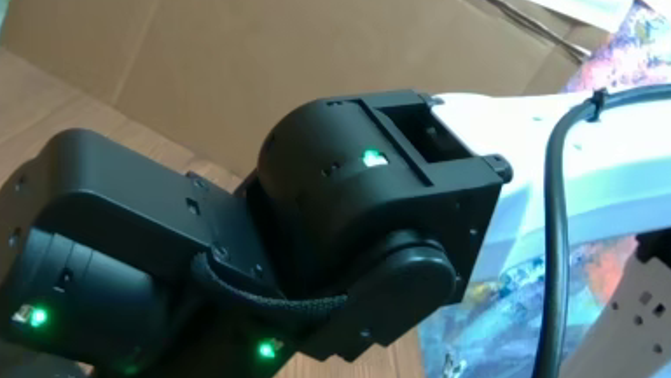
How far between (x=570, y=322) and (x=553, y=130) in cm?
94.3

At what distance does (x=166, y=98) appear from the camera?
906mm

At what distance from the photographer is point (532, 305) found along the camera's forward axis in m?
1.060

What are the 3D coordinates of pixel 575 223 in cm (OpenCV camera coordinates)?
(9.3, 1.4, 23.2)

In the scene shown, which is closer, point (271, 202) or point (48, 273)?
point (48, 273)

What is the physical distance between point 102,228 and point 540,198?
150 millimetres

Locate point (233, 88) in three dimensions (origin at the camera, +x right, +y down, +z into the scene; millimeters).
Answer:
(-164, -160, 897)

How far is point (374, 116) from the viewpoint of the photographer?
21.4 cm

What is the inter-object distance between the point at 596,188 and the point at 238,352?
0.486 ft

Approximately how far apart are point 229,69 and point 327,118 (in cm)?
71.1

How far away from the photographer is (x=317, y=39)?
866 millimetres

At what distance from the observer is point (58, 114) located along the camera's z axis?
79.8cm

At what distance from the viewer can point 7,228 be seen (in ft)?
0.534

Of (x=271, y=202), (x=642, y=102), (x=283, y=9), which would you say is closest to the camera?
(x=271, y=202)

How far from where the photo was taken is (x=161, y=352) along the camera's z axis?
19.4 cm

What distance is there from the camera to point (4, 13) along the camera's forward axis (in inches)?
33.80

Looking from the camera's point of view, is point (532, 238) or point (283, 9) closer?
point (532, 238)

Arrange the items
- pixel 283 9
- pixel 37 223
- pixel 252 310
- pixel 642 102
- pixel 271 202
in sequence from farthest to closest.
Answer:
pixel 283 9, pixel 642 102, pixel 271 202, pixel 252 310, pixel 37 223

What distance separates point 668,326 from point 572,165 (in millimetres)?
182

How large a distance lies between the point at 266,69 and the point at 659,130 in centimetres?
70.4

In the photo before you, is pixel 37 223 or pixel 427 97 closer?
pixel 37 223

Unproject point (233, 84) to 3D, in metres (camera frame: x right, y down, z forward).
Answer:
(-0.164, -0.165, 0.895)

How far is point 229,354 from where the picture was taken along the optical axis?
198mm
